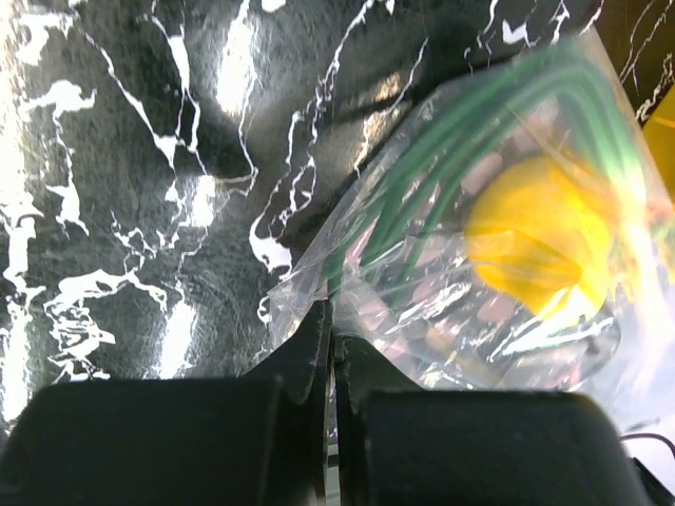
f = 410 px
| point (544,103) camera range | 21.5 cm |
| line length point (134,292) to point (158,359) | 4.7 cm |
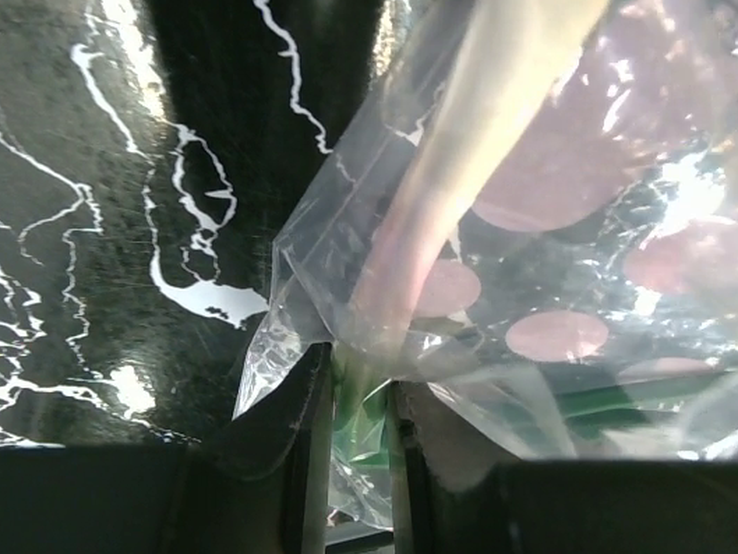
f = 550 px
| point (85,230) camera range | 12.0 cm |
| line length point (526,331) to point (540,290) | 1.5 cm |
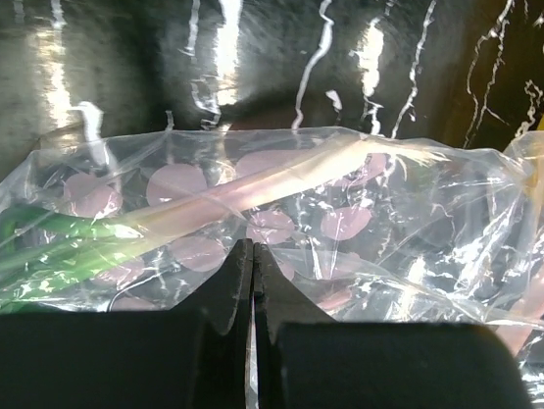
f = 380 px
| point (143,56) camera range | 14.7 cm |
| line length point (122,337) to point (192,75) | 14.2 cm |
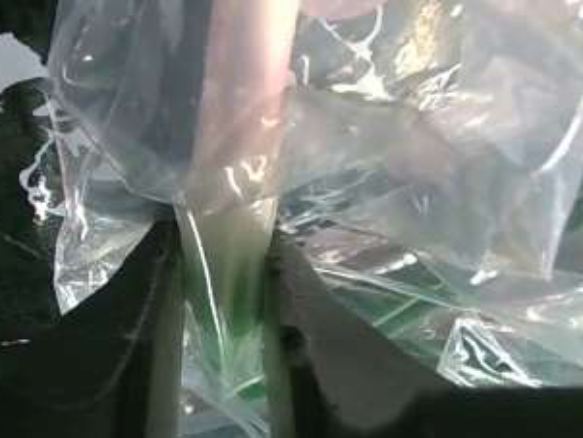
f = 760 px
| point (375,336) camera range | 9.2 cm |
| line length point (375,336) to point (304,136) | 5.1 cm |
